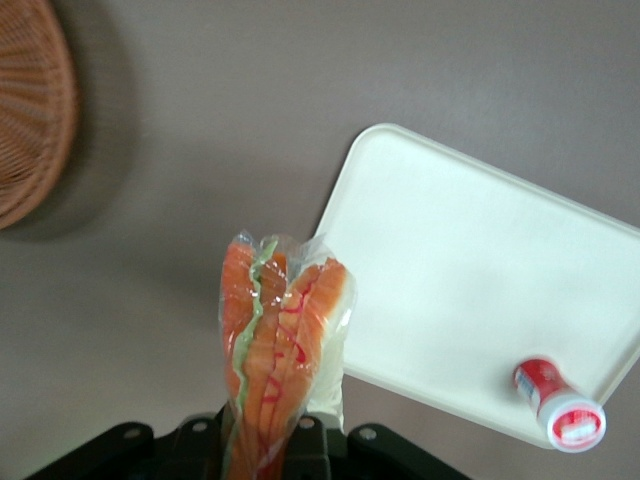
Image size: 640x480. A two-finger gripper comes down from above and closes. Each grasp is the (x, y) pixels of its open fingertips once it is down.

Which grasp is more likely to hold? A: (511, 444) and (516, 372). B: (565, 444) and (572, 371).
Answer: B

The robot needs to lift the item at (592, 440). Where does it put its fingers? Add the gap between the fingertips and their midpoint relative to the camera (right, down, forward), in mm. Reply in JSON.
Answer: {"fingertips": [[527, 427], [596, 387]], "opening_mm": 77, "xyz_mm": [238, 163, 384]}

